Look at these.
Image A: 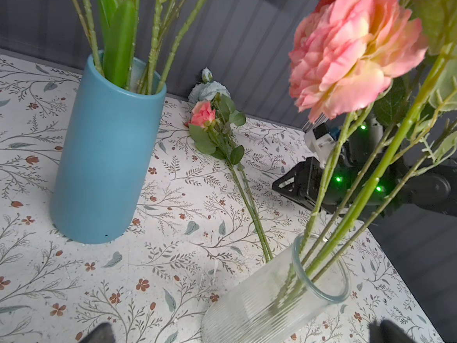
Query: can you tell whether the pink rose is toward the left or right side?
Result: right
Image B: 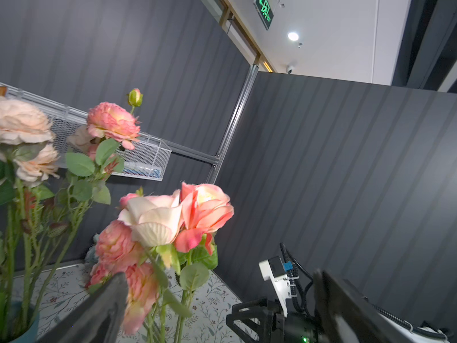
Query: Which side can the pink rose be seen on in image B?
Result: left
